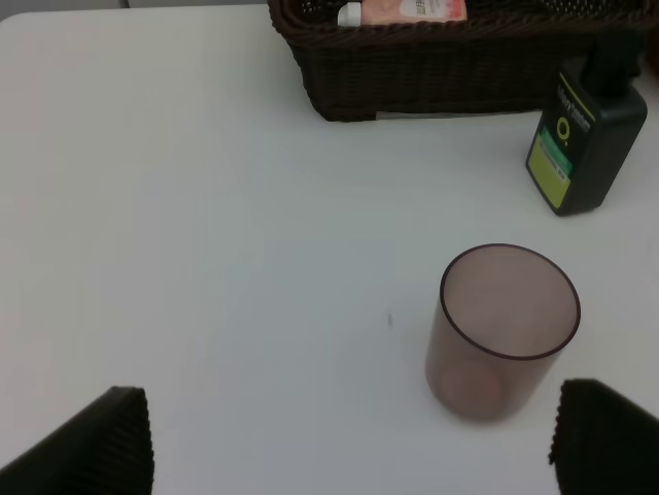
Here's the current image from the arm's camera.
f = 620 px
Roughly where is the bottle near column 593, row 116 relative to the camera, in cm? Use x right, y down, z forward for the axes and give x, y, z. 16.6, -8.0, 39.6
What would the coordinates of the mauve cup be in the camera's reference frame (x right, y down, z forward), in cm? 10.4, 3.8, 36.1
